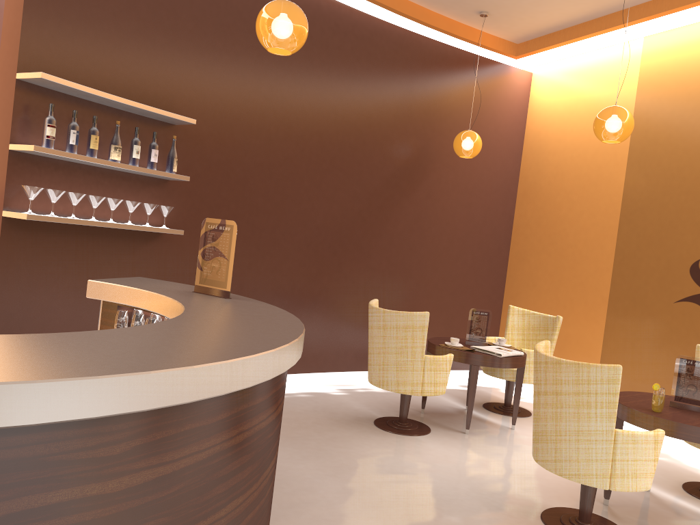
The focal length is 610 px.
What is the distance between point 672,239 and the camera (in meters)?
5.63

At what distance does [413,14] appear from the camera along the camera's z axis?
6.26 metres

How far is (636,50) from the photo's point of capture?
616 centimetres

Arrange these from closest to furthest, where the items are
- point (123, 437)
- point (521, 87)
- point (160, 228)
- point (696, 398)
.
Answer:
1. point (123, 437)
2. point (696, 398)
3. point (160, 228)
4. point (521, 87)

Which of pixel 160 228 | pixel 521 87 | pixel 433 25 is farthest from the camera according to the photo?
pixel 521 87

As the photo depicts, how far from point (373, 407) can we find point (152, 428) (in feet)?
13.5

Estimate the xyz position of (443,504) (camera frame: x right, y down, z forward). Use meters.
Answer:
(0.55, 1.43, 3.58)

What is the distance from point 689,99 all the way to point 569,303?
7.63 feet

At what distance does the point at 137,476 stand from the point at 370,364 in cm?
347

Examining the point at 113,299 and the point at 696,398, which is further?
the point at 696,398

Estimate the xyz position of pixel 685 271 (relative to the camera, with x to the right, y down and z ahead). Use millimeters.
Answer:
(3043, 84, 5490)

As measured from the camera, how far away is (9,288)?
12.9ft

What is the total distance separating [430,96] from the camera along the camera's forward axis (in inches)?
265

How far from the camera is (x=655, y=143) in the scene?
5.87 metres

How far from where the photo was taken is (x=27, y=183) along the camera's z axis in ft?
12.9

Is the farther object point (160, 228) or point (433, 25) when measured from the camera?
point (433, 25)

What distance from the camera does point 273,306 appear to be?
311 centimetres

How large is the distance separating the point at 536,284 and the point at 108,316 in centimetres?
512

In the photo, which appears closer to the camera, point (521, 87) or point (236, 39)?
point (236, 39)

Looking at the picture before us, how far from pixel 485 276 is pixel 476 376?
2.53 meters

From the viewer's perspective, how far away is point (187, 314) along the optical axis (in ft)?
8.16

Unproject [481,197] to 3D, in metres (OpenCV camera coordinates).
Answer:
(1.57, -0.77, 7.23)

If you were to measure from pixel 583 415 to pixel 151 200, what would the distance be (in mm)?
3461
